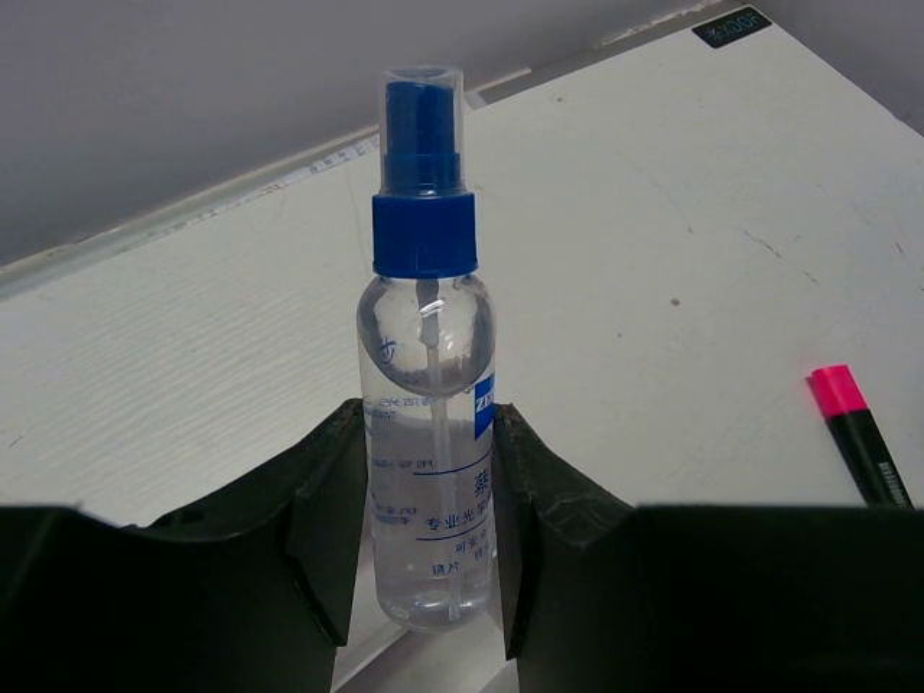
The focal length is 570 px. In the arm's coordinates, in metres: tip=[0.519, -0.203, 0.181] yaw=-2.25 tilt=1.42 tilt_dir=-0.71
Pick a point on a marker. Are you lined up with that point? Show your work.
Marker: pixel (852, 425)
Where the gripper would land if lowered straight down: (430, 415)
Error right in the image ≈ 0.294 m
Error up in the image ≈ 0.081 m
Image right, in the arm's axes = (cos(yaw), sin(yaw)) = (cos(-2.25), sin(-2.25)) = (-0.628, -0.778)
Image up, in the arm's axes = (-sin(yaw), cos(yaw)) = (0.778, -0.628)
Move = error right * image right + error up * image up = 0.294 * (-0.628, -0.778) + 0.081 * (0.778, -0.628) = (-0.122, -0.280) m
New position = tip + move = (0.519, -0.203) + (-0.122, -0.280) = (0.397, -0.483) m
Distance to move = sqrt((-0.122)^2 + (-0.280)^2) = 0.305 m
Lined up (within 0.02 m)? 0.305 >= 0.02, so no
